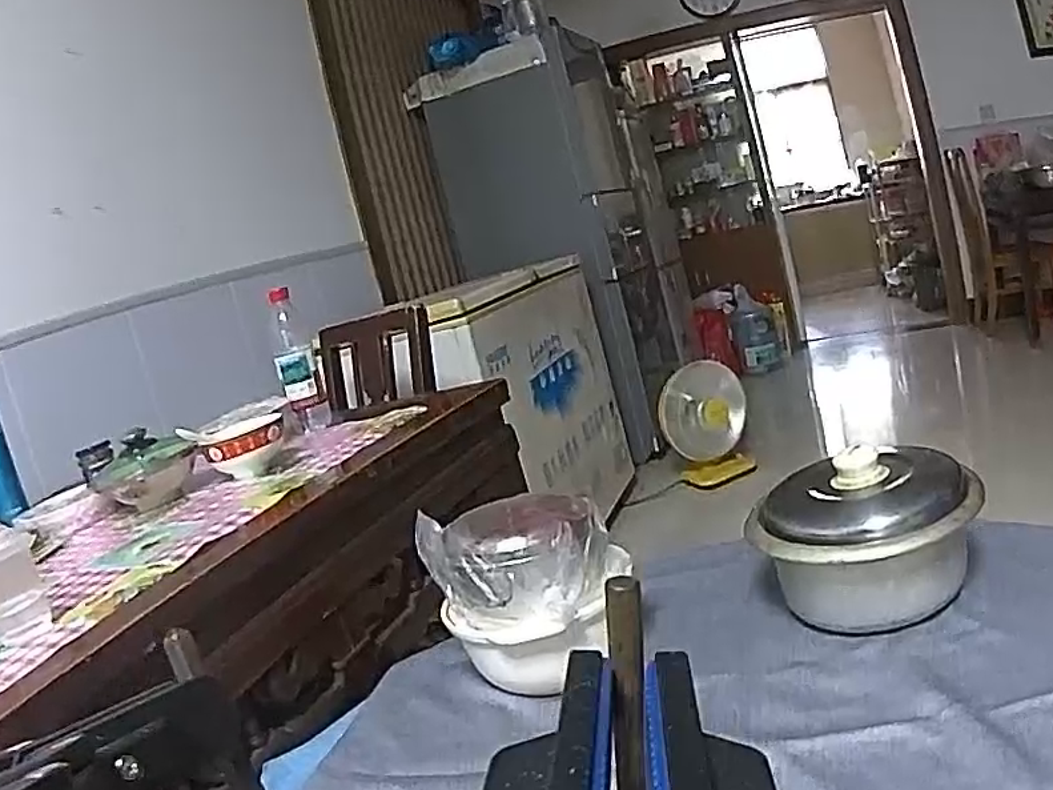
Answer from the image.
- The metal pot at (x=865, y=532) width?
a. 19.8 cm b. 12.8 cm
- a
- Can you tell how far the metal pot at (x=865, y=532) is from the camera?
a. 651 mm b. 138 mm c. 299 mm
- a
